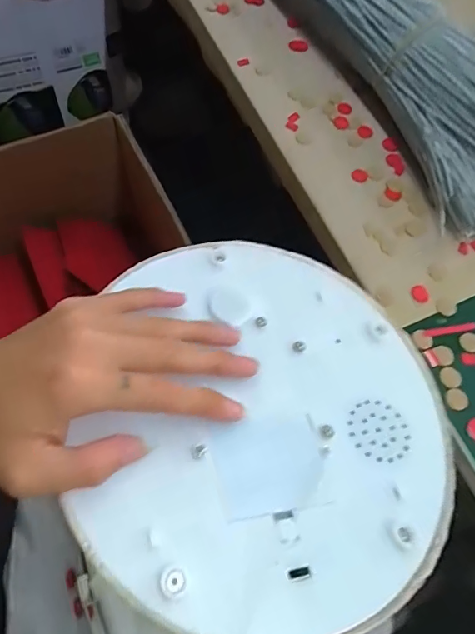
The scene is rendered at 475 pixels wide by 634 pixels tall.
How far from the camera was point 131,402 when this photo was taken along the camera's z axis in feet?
0.74

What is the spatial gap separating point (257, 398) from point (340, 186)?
8.09 inches

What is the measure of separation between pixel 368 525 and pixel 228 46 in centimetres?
40.6

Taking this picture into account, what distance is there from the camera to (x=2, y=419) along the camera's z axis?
8.56 inches

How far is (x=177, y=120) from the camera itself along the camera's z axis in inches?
40.88

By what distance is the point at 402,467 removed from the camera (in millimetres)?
265

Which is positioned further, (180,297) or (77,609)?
(77,609)

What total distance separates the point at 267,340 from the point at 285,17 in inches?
13.35

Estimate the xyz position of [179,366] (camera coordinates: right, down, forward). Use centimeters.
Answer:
(-3.1, 2.5, 24.6)

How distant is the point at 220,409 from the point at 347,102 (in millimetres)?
312

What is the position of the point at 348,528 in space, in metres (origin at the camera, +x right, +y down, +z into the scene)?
(0.051, 0.098, 0.244)

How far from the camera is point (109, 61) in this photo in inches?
31.31

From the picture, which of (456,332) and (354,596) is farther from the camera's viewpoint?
(456,332)

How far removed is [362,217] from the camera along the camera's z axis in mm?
376

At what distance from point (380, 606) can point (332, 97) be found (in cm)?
37.6

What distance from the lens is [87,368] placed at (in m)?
0.22

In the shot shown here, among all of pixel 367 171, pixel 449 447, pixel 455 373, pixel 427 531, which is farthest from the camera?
pixel 367 171

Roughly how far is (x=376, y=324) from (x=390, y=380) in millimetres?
35

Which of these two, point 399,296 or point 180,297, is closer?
point 180,297

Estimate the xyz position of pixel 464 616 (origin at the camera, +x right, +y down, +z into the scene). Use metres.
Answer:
(0.324, 0.426, 0.780)

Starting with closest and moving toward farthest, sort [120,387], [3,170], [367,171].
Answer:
[120,387] < [367,171] < [3,170]

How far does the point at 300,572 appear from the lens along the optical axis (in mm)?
230

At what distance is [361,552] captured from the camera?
239 mm
